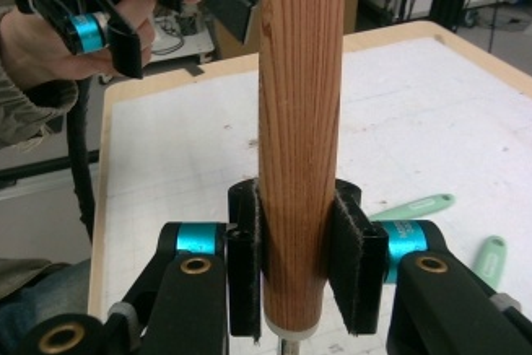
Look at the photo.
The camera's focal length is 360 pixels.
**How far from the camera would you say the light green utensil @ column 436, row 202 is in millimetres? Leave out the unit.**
315

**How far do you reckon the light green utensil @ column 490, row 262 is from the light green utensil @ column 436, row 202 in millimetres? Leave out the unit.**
68

